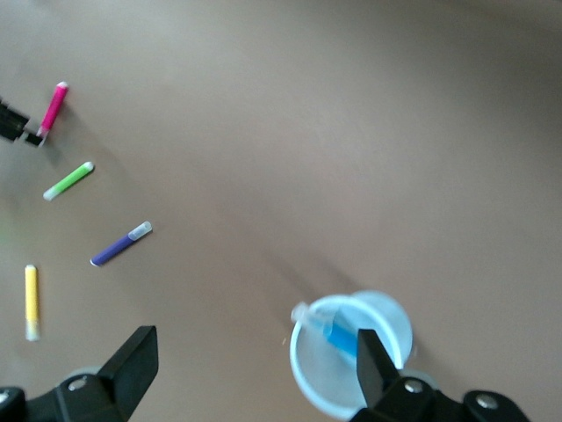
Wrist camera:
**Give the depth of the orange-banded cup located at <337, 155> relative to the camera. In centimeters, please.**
Not in the image.

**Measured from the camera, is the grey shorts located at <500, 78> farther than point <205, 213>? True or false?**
No grey shorts in this image.

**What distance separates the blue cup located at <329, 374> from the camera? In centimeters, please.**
Around 30.5 cm.

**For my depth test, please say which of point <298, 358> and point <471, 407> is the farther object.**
Point <298, 358>.

